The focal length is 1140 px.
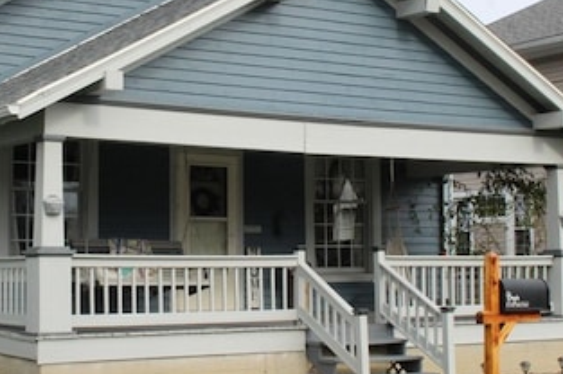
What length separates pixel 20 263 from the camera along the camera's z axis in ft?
37.4

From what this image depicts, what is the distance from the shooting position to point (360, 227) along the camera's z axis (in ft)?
54.9

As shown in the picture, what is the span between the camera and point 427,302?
12517 millimetres

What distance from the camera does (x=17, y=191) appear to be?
13776 mm

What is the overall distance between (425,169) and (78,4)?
589cm

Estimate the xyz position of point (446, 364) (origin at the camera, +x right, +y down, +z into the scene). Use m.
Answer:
(1.73, 1.86, 12.16)

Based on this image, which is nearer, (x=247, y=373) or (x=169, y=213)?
(x=247, y=373)

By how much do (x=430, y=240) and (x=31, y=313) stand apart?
326 inches

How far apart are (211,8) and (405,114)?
3070 mm

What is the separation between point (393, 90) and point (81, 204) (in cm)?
410

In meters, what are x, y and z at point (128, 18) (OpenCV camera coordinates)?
(-2.04, -2.24, 15.00)

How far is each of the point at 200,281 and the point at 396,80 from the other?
11.8 ft

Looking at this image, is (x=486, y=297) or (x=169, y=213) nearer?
(x=486, y=297)

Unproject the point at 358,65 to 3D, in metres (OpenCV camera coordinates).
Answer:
(0.91, -1.43, 13.49)

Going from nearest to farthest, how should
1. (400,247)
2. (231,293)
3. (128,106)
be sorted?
(128,106)
(231,293)
(400,247)

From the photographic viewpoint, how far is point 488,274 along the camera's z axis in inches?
386

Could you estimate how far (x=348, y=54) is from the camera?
1342 cm

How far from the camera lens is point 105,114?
11406mm

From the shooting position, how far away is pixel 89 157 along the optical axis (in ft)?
46.6

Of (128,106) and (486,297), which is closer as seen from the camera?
(486,297)

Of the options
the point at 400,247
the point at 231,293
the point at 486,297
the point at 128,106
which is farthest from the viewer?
the point at 400,247

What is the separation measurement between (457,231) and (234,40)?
701 cm

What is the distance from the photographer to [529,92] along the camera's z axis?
574 inches
